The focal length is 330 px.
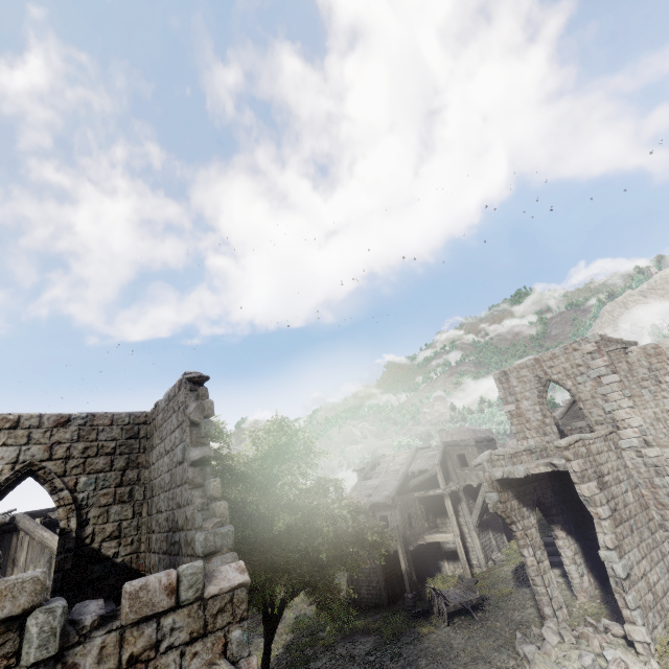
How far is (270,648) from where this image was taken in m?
12.3

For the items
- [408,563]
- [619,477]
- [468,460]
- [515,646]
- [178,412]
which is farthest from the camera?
[468,460]

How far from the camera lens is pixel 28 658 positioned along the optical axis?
11.6ft

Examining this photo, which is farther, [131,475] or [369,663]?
[369,663]

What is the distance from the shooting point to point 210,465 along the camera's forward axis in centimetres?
686

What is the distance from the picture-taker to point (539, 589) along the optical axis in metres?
13.6

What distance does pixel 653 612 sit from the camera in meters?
11.5

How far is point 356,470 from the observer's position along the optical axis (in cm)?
3127

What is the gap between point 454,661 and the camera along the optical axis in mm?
13359

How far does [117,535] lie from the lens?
8.63 metres

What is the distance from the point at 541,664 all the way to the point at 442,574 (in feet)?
51.3

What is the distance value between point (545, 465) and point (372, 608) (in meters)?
15.8

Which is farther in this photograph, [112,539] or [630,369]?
[630,369]

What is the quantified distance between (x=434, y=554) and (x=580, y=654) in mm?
15314

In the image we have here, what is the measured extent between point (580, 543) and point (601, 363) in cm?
875

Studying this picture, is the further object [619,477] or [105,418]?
[619,477]

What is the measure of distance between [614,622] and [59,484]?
18639mm

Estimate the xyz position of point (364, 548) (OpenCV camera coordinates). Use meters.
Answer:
(1.26, 9.05, 14.16)

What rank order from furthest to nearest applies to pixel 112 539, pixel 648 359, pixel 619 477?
pixel 648 359
pixel 619 477
pixel 112 539

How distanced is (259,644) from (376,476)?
12.8 meters

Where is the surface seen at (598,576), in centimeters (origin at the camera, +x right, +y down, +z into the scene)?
(1245, 1141, 1577)

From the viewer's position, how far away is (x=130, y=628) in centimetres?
413

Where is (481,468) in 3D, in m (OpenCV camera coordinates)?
(6.66, 6.10, 15.18)
